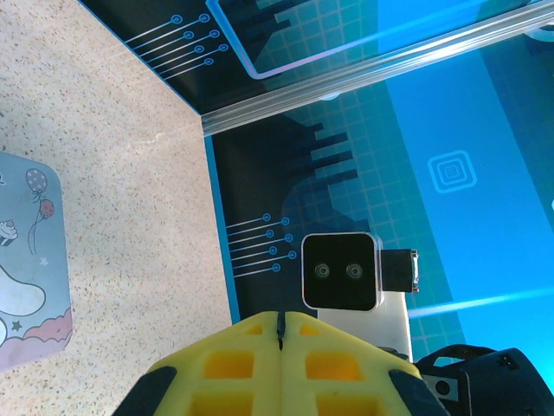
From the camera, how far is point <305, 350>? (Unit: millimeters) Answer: 70 mm
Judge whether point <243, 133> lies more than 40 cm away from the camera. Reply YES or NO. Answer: YES
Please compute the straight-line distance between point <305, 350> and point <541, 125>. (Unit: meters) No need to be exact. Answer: 0.76 m
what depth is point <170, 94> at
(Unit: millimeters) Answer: 634 mm
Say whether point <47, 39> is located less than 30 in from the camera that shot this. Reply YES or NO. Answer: YES
